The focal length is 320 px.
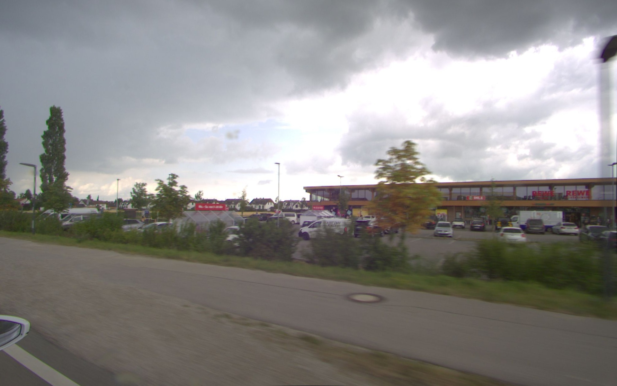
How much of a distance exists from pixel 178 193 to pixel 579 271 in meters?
18.8

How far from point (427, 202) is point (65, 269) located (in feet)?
37.8

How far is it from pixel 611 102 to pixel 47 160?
64534 mm

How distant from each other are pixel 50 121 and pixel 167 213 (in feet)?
153

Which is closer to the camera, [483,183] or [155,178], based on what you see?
[155,178]

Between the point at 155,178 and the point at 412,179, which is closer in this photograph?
the point at 412,179

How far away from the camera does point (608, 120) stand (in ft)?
16.8

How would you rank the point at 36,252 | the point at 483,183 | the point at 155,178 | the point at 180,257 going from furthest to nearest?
the point at 483,183, the point at 155,178, the point at 36,252, the point at 180,257

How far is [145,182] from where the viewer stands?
6228cm

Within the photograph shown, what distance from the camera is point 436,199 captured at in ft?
38.0

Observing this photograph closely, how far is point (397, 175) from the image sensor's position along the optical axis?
39.0ft

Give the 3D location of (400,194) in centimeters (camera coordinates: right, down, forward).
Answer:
(332, -14, 1137)

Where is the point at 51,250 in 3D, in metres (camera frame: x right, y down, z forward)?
(-9.70, 1.85, 11.87)

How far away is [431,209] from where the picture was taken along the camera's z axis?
11.4m

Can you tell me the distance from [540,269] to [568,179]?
203ft

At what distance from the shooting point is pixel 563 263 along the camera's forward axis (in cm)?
806

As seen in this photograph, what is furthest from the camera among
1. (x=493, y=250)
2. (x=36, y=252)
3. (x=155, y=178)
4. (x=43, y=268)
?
(x=155, y=178)

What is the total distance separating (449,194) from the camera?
222 feet

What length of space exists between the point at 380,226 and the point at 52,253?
464 inches

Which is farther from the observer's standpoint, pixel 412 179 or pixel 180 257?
pixel 412 179

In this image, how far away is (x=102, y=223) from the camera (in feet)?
64.1

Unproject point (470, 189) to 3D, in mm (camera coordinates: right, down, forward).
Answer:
(33808, -1818, 65793)

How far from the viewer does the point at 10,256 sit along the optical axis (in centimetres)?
1014
